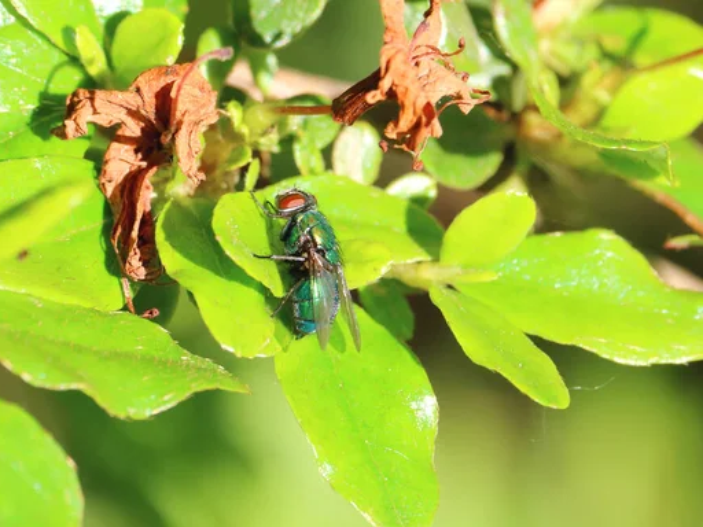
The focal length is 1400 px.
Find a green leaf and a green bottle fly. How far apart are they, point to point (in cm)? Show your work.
Green leaf: at (352, 224), depth ≈ 8.0 cm
Green bottle fly: at (310, 265), depth ≈ 8.3 cm
Difference across the image ≈ 0.3 cm
Depth difference = 8.3 - 8.0 = 0.3 cm
Total distance = sqrt(difference across the image^2 + depth difference^2) = sqrt(0.3^2 + 0.3^2) = 0.4 cm
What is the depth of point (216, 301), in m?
0.07
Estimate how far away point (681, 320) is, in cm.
8.2
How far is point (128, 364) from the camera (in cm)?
6.8
